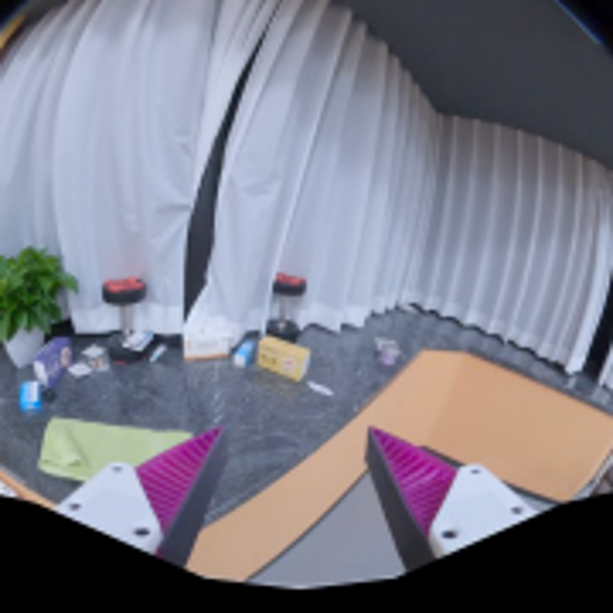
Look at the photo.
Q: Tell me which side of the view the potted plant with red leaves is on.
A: The potted plant is on the left, but its leaves are green, not red.
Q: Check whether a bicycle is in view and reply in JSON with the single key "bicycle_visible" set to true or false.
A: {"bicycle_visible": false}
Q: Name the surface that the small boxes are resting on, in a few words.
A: a dark grey marbled floor
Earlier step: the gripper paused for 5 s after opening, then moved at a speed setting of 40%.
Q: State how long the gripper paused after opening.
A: The gripper paused for 5 s after opening.
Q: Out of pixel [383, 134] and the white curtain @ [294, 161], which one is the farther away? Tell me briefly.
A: Pixel [383, 134].
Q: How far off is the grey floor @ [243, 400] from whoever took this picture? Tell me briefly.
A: The grey floor @ [243, 400] sits about 84.7 centimeters away.
